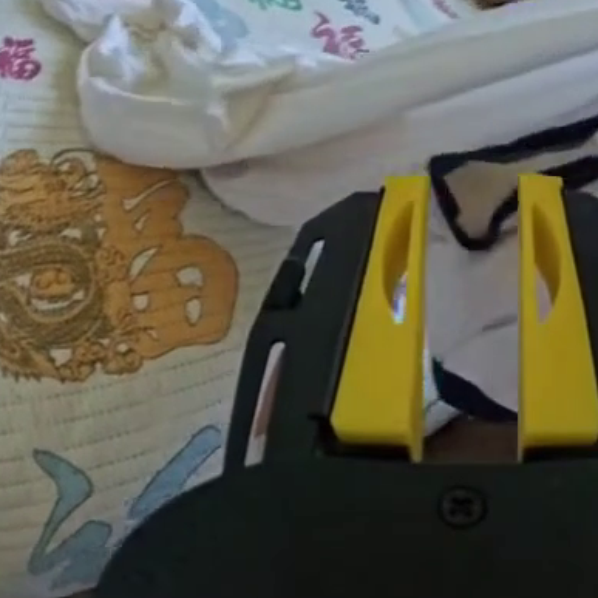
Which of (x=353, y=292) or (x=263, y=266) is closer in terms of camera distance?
(x=353, y=292)

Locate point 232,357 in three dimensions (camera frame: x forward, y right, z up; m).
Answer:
(0.277, -0.041, -0.036)

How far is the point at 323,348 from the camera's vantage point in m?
0.08

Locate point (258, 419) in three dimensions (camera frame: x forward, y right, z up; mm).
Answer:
(80, -8, -21)

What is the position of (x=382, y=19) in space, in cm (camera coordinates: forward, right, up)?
(58.1, 10.6, 43.3)

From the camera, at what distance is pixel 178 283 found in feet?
0.93

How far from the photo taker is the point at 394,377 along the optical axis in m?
0.07

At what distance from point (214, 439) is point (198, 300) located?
0.08m

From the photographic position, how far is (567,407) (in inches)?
2.41

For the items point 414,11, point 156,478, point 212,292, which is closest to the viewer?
point 156,478

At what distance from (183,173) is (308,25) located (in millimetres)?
296

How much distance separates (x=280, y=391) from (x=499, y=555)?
0.146 ft

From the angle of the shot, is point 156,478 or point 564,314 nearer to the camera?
point 564,314

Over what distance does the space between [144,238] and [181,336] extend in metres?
0.07

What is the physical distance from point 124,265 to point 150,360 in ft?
0.20

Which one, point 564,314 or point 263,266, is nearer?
point 564,314

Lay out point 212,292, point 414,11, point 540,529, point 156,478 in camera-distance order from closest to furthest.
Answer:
point 540,529, point 156,478, point 212,292, point 414,11

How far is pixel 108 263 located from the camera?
0.27m

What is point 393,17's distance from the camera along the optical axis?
23.86 inches

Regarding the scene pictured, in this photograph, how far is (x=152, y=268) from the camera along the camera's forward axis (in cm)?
28.3

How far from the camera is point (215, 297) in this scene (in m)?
0.29

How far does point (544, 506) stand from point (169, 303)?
0.25 meters

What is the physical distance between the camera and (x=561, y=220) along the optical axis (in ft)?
0.28
